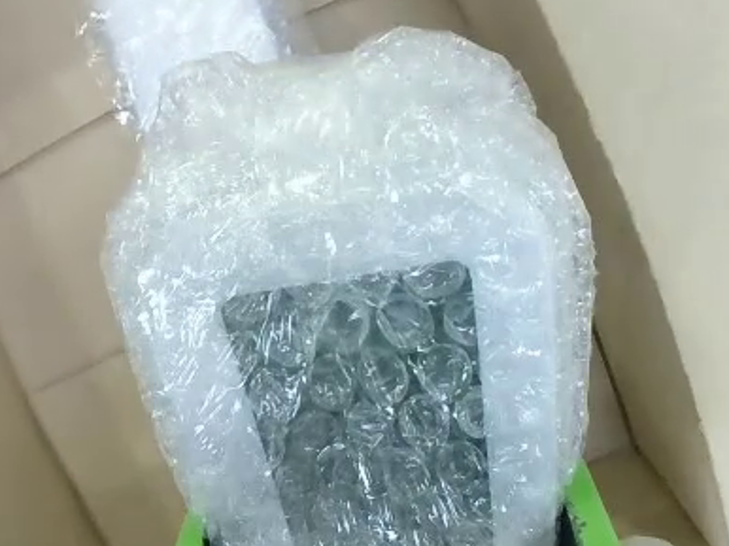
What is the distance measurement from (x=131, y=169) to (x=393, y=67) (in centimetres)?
19.4

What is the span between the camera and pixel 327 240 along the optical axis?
3.82 inches

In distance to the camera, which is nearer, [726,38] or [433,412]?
[433,412]

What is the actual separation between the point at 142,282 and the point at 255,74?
3.8 cm

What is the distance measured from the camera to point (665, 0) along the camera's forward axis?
0.487 feet

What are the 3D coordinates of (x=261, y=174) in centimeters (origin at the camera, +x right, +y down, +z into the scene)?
(-1.5, -1.4, 9.6)

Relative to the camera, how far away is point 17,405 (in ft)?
0.929

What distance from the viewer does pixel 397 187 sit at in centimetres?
9.5

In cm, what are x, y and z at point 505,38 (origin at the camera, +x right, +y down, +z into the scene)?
(4.4, -7.3, 20.2)

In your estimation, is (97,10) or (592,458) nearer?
(97,10)

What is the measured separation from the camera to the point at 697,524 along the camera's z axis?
0.649 ft

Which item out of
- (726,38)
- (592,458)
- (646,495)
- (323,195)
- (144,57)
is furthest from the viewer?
(592,458)

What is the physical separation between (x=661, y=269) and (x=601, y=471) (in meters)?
0.136

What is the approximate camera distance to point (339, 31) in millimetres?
258

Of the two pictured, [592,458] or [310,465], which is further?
[592,458]

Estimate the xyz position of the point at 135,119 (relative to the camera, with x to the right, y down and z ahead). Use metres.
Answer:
(-0.068, -0.046, 0.194)

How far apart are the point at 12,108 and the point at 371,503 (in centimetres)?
25.2

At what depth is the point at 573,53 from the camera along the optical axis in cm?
15.4

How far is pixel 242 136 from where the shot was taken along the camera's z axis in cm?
10.0

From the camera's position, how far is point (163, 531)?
29.7 cm

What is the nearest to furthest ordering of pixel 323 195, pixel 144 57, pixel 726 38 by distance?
pixel 323 195
pixel 726 38
pixel 144 57

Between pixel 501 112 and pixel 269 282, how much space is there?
4.4 cm
